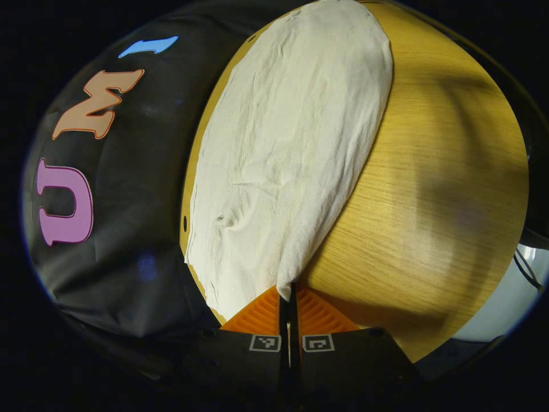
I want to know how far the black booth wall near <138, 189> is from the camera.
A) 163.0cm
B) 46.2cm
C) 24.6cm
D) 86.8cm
B)
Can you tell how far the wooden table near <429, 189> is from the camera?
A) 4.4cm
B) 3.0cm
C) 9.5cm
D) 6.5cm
D)
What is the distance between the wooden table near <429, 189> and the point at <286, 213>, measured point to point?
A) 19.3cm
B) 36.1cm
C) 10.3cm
C)
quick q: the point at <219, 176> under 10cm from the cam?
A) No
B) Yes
A)
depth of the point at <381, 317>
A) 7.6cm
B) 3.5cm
A)
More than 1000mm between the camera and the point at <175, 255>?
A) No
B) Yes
A)
